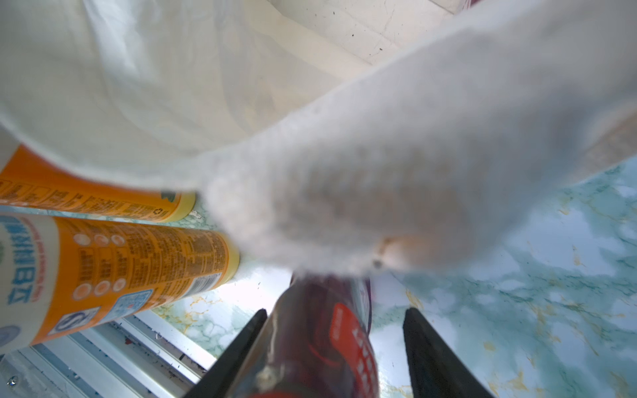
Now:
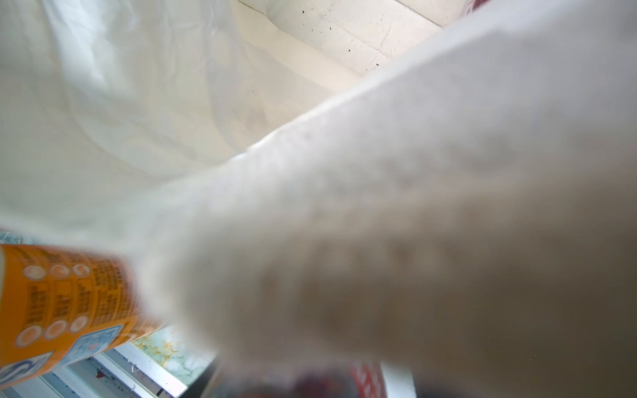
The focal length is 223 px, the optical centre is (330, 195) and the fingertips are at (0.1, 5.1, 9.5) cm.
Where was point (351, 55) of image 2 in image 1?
[355, 40]
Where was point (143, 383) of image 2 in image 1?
[166, 349]
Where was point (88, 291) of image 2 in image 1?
[124, 258]
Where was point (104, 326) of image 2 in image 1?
[139, 289]
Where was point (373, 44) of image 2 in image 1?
[376, 28]
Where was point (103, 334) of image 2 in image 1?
[138, 295]
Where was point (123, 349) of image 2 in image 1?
[147, 318]
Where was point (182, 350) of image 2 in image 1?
[201, 319]
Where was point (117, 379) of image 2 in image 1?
[144, 345]
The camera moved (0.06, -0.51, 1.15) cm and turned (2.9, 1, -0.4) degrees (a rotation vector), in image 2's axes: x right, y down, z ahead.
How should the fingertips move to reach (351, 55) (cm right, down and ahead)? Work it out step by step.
Same point in image 1: (355, 40)
Lens distortion: small
With the camera's turn undone = (355, 40) rotated by (-2.9, -1, 0.4) degrees = (351, 57)
Disparity in y = 57 - 55 = 2 px, too small to triangulate
Depth ≈ 25.5 cm
Right of the camera ≈ 2.4 cm
Down from the camera ≈ -14.9 cm
Offset = (right, down, depth) - fingertips = (2.4, -14.9, 25.5) - (0.1, 5.1, 9.5) = (2.3, -20.0, 16.0) cm
Is that point where the fingertips would close? no
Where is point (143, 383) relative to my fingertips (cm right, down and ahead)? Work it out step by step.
Same point in image 1: (166, 349)
Lens distortion: small, but non-square pixels can throw off triangulation
Depth ≈ 20.1 cm
Right of the camera ≈ -17.0 cm
Down from the camera ≈ 15.9 cm
Offset = (right, down, depth) - fingertips = (-17.0, 15.9, 20.1) - (0.1, 5.1, 9.5) = (-17.1, 10.8, 10.6) cm
Is that point where the fingertips would close? no
